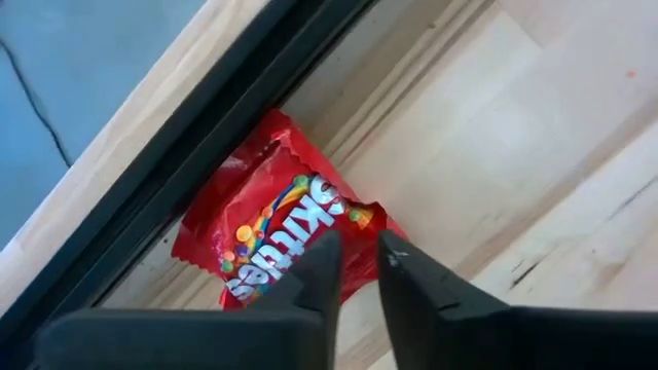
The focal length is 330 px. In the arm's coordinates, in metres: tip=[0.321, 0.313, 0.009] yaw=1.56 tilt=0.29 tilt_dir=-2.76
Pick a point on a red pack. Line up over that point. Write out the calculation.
Red pack: at (275, 198)
Where the gripper would land: (362, 244)
Error right in the picture ≈ -0.029 m
Error up in the picture ≈ 0.016 m
Picture right, in the arm's axes = (cos(yaw), sin(yaw)) = (cos(1.56), sin(1.56)) = (0.011, 1.000)
Picture up, in the arm's axes = (-sin(yaw), cos(yaw)) = (-1.000, 0.011)
Move = error right * picture right + error up * picture up = -0.029 * (0.011, 1.000) + 0.016 * (-1.000, 0.011) = (-0.016, -0.029) m
New position = tip + move = (0.321, 0.313) + (-0.016, -0.029) = (0.305, 0.284) m
Distance to move = sqrt((-0.016)^2 + (-0.029)^2) = 0.033 m
Lined up before the move (within 0.02 m)? 0.033 >= 0.02, so no
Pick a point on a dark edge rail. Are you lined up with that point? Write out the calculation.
Dark edge rail: at (298, 27)
Where the gripper would land: (362, 244)
Error right in the picture ≈ -0.020 m
Error up in the picture ≈ 0.070 m
Picture right, in the arm's axes = (cos(yaw), sin(yaw)) = (cos(1.56), sin(1.56)) = (0.011, 1.000)
Picture up, in the arm's axes = (-sin(yaw), cos(yaw)) = (-1.000, 0.011)
Move = error right * picture right + error up * picture up = -0.020 * (0.011, 1.000) + 0.070 * (-1.000, 0.011) = (-0.070, -0.019) m
New position = tip + move = (0.321, 0.313) + (-0.070, -0.019) = (0.251, 0.294) m
Distance to move = sqrt((-0.070)^2 + (-0.019)^2) = 0.073 m
Lined up (within 0.02 m)? 0.073 >= 0.02, so no
